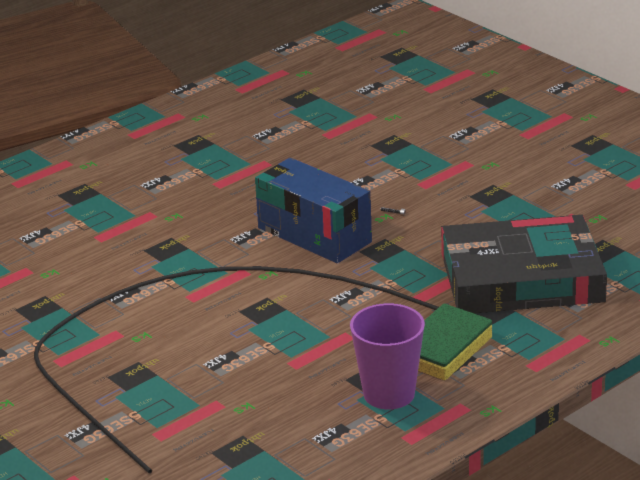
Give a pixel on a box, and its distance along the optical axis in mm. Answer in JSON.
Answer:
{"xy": [523, 264], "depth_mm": 2289}

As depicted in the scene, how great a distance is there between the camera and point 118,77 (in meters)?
3.241

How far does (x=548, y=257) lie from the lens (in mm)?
2300

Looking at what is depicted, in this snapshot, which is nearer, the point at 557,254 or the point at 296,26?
the point at 557,254

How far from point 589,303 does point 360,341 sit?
344 millimetres

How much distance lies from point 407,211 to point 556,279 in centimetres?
28.6

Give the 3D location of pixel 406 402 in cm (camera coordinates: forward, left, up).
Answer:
(212.7, -9.5, -17.8)

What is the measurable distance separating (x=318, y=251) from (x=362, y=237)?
5.8cm

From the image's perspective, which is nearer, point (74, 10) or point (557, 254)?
point (557, 254)

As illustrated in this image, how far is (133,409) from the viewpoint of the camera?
2.144 meters

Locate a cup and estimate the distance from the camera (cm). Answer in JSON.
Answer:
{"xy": [388, 353], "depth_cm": 207.2}

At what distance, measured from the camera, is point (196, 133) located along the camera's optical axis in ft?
8.802

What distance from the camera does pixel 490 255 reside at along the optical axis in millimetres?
2309

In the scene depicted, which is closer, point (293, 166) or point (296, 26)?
point (293, 166)

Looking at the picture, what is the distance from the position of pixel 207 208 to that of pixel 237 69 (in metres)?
0.398

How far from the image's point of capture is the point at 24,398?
2.170 metres

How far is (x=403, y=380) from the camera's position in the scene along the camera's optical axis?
2.103 m

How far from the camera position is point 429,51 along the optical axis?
287.1 centimetres

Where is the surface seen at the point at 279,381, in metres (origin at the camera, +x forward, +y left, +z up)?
(2.178, 0.046, -0.159)
